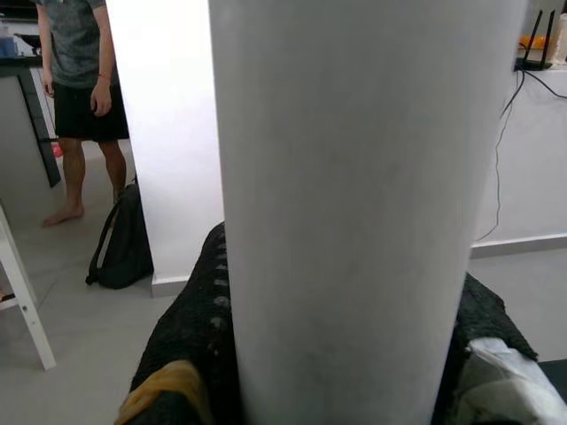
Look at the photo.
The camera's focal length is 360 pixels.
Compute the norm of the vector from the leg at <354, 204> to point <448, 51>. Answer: 0.9 inches
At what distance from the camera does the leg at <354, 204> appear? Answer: 2.0 inches
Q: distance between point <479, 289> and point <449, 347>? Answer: 0.7 inches
